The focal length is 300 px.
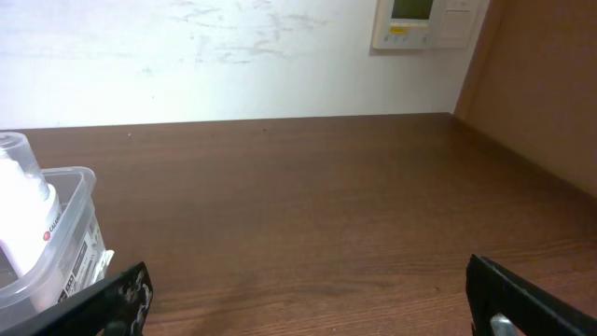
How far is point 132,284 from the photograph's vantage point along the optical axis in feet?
0.259

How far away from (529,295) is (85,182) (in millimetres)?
279

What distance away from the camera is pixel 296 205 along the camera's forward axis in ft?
1.265

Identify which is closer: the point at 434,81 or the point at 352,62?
the point at 352,62

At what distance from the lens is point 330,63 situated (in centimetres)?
58.6

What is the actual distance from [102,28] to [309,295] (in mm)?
508

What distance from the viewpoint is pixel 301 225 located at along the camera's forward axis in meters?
0.355

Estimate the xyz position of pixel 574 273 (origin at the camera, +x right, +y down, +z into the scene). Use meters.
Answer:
(0.291, 0.112, 0.314)

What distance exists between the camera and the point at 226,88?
57.0cm

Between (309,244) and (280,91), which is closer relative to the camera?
(309,244)

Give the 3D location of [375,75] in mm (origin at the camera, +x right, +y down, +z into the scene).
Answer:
(163, -188, 618)

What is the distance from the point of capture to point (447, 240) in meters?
0.347

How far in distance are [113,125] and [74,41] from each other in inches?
5.82

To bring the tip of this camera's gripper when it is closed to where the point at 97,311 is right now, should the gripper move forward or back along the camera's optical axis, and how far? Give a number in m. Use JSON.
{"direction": "back", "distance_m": 0.028}

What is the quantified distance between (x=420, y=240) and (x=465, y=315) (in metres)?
0.277

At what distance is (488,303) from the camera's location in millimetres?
76

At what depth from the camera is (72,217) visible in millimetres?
213

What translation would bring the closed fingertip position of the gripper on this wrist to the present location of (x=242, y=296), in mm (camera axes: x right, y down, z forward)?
(-47, 80, 174)

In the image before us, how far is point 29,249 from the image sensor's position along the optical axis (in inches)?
7.94

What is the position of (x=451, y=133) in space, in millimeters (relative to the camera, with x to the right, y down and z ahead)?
(315, -67, 609)

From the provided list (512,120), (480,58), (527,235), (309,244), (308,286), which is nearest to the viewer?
(308,286)

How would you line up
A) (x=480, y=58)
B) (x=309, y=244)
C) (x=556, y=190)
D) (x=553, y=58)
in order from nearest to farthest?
(x=309, y=244)
(x=556, y=190)
(x=553, y=58)
(x=480, y=58)

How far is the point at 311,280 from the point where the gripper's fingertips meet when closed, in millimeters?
207

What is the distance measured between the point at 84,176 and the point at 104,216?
5.15 inches

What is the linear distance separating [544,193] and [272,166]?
40.6cm

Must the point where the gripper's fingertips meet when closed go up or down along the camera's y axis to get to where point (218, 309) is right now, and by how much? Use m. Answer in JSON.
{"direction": "down", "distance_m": 0.087}

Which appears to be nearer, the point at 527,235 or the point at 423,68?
the point at 527,235
